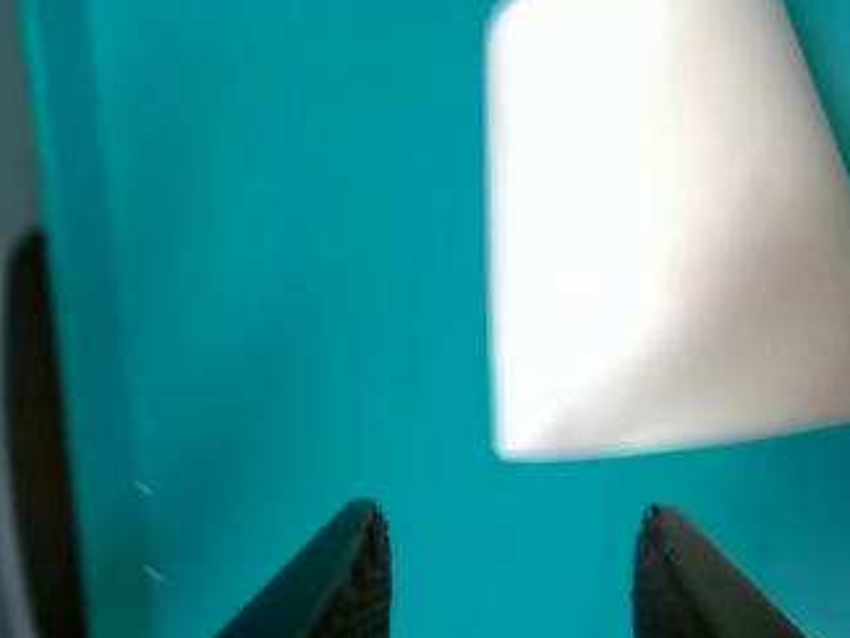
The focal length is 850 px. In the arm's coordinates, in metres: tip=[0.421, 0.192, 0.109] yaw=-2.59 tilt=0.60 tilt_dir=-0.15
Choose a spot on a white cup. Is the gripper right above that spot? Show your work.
White cup: pixel (699, 328)
Spot straight below the gripper: (661, 427)
Offset right in the image ≈ 0.005 m
Offset up in the image ≈ 0.017 m
Image right, in the arm's axes = (cos(yaw), sin(yaw)) = (cos(-2.59), sin(-2.59)) = (-0.852, -0.524)
Image up, in the arm's axes = (-sin(yaw), cos(yaw)) = (0.524, -0.852)
Move = offset right × image right + offset up × image up = 0.005 × (-0.852, -0.524) + 0.017 × (0.524, -0.852) = (0.005, -0.017) m
Goal = tip + move = (0.421, 0.192) + (0.005, -0.017) = (0.426, 0.175) m
Length of the move = √(0.005² + (-0.017)²) = 0.018 m
Lined up (within 0.02 m)? 0.018 < 0.02, so yes
